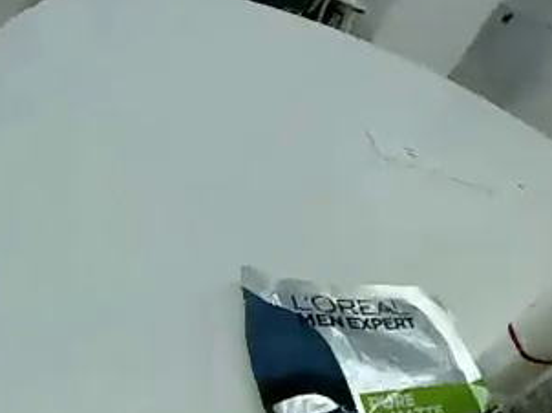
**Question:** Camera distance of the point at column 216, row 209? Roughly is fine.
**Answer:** 214 mm.

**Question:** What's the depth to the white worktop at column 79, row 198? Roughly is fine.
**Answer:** 187 mm.

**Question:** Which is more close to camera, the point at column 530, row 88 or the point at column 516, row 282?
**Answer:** The point at column 516, row 282.

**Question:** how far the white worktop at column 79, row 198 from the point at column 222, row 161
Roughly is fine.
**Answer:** 98 mm.

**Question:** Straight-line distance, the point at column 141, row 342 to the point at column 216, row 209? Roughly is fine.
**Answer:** 92 mm.

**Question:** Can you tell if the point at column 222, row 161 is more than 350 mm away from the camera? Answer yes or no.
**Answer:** No.

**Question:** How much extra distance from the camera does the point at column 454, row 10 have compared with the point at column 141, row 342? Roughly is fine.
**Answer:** 2042 mm.

